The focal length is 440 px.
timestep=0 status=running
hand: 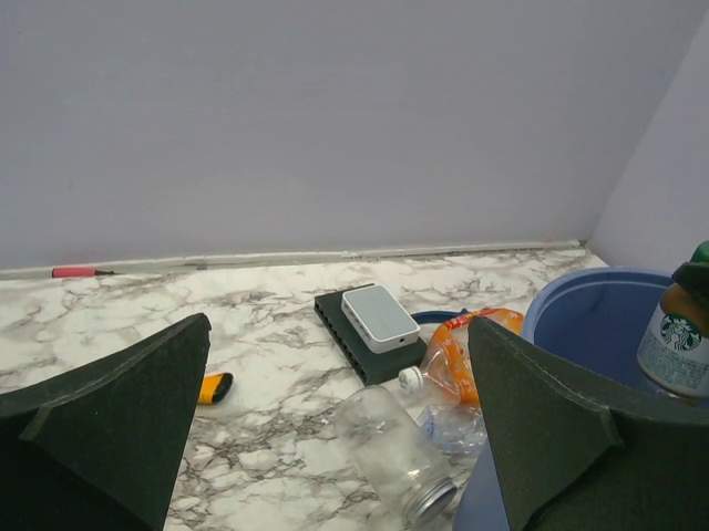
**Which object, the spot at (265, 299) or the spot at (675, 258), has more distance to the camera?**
the spot at (675, 258)

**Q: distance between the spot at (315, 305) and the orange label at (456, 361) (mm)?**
219 mm

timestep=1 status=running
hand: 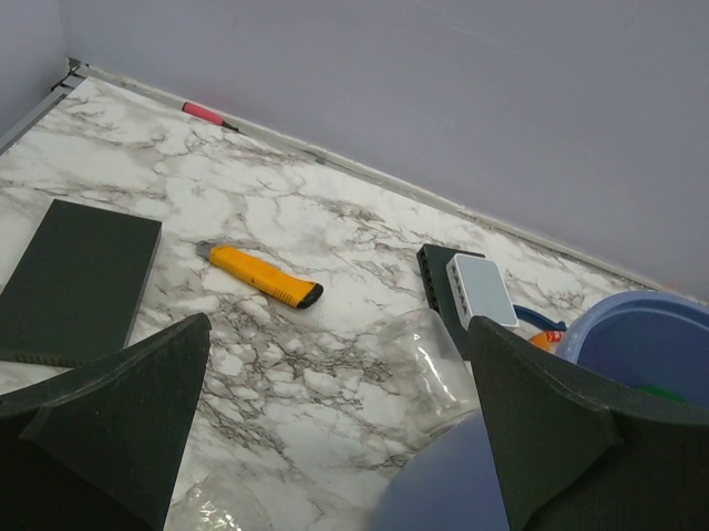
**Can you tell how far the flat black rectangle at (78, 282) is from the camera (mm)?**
379 mm

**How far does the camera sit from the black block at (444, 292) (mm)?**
544 mm

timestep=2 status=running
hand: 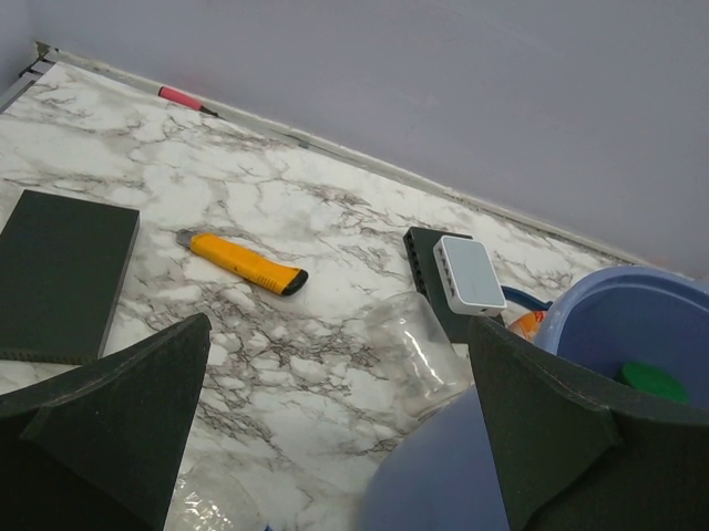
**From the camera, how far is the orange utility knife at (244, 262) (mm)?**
452 mm

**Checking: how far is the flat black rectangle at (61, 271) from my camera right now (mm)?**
372 mm

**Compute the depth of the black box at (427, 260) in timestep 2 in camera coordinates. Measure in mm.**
551 mm

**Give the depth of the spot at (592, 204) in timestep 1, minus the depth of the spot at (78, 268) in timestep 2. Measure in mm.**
328 mm

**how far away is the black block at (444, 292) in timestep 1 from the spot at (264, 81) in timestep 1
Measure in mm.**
383 mm

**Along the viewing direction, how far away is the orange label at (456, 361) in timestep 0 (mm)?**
535 mm

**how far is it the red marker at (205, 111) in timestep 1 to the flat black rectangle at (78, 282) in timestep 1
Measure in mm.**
335 mm

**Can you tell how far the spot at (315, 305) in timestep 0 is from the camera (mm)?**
636 mm

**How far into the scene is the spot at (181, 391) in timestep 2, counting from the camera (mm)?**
125 mm

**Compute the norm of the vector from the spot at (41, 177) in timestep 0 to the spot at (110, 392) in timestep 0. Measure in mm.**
640 mm

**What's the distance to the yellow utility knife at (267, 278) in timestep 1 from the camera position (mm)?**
462 mm

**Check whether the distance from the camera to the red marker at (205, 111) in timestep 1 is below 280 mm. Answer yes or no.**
no

